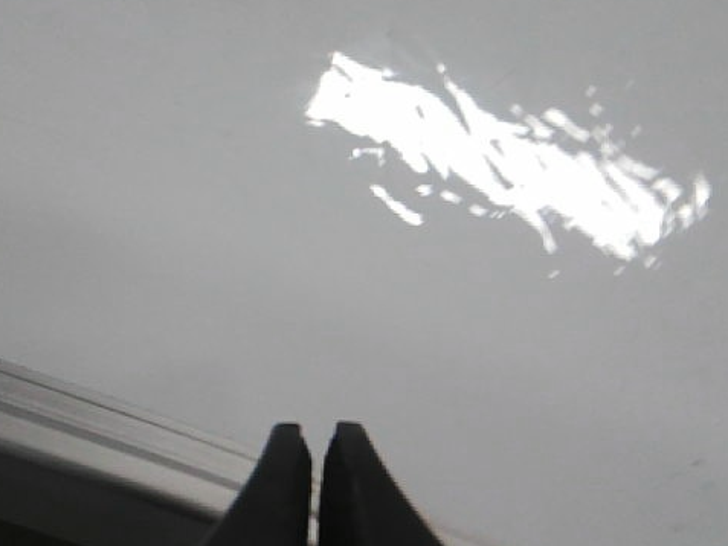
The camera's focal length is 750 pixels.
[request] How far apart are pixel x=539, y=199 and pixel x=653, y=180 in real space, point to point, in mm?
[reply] 42 mm
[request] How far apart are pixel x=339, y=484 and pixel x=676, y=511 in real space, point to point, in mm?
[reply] 179 mm
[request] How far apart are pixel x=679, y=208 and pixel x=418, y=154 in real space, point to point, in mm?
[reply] 90 mm
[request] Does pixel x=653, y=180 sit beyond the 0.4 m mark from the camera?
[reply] no
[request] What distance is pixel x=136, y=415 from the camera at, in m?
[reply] 0.185 m
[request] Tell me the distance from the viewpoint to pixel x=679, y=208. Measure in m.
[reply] 0.251 m
